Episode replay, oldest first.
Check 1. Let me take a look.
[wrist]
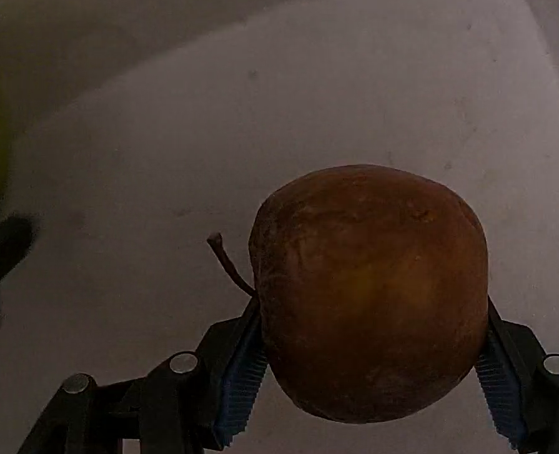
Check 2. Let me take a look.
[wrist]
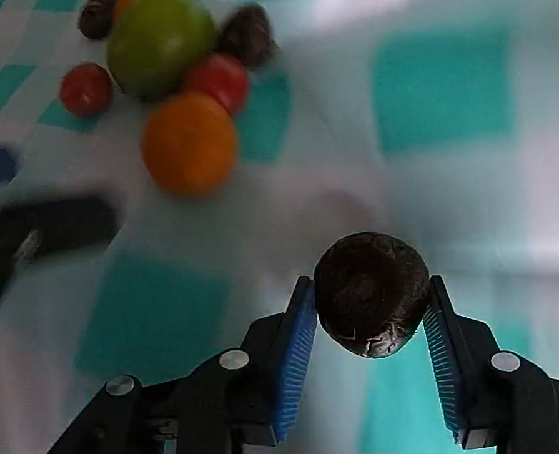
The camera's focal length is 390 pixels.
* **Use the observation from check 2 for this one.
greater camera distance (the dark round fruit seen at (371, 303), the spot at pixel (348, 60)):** The spot at pixel (348, 60)
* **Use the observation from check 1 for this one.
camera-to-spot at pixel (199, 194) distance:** 146 mm
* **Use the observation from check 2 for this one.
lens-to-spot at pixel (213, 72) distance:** 167 mm
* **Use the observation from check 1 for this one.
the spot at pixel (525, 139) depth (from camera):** 121 mm
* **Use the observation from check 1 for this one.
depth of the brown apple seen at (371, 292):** 71 mm
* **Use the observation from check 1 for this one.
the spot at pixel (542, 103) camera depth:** 118 mm
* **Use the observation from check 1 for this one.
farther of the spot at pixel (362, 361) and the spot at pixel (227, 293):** The spot at pixel (227, 293)
